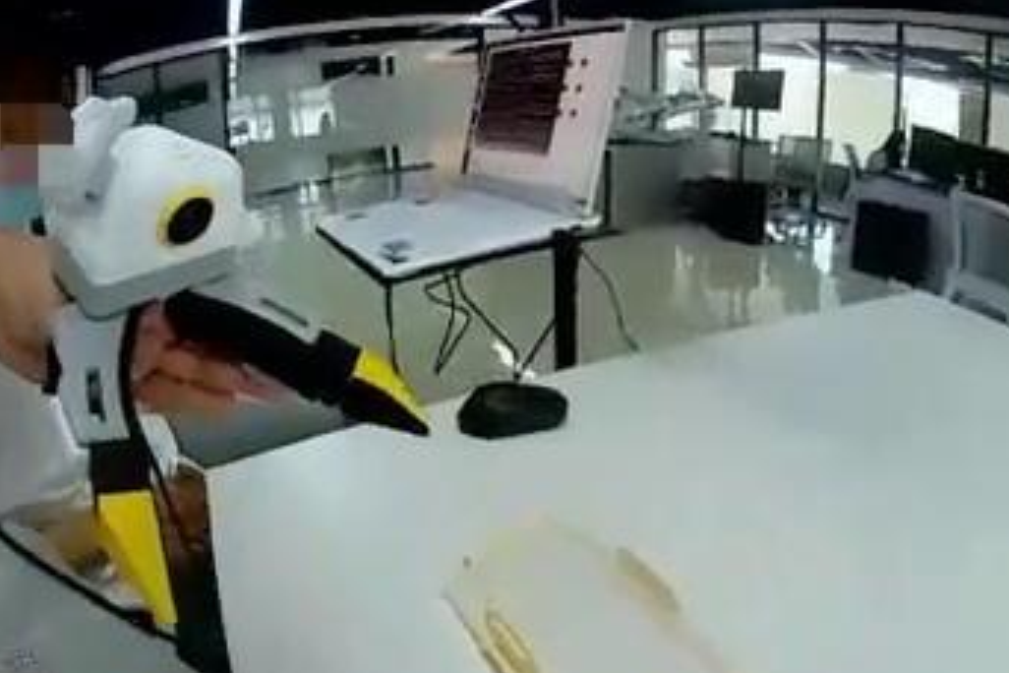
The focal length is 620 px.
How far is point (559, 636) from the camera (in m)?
0.357
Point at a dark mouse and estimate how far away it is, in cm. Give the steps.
Position in the image: (505, 408)
Endpoints: (457, 416), (565, 401)
Span in pixels = sqrt((565 - 457)^2 + (416 - 401)^2) = 109 px
Real span ≈ 10.1 cm
Distance from the camera = focal length * real span / span in pixels = 620 * 10.1 / 109 = 57.4 cm
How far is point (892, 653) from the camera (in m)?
0.322
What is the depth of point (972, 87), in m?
3.600
